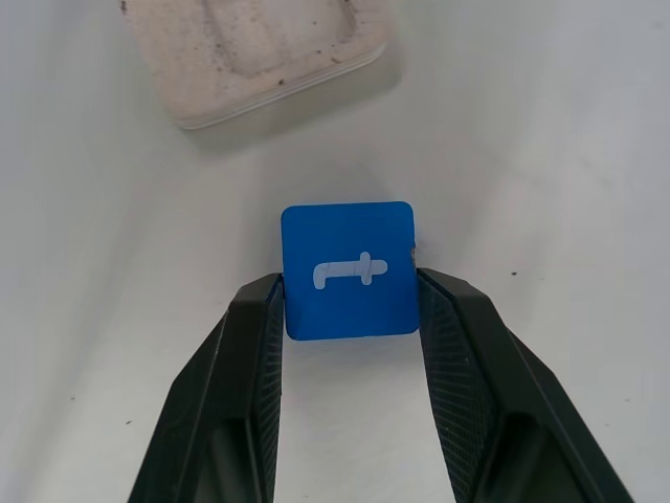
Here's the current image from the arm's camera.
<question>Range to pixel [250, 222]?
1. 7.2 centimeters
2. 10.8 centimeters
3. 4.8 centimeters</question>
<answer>2</answer>
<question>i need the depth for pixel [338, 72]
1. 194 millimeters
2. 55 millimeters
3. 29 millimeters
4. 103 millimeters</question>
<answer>4</answer>
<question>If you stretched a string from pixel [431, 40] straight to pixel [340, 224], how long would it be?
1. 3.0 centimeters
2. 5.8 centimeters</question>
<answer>2</answer>
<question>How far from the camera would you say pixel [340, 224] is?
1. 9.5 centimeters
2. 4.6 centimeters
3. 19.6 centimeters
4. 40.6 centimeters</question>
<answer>1</answer>
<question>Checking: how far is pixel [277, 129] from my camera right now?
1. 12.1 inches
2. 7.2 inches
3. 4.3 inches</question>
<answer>3</answer>
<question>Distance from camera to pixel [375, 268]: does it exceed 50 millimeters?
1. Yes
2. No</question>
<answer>1</answer>
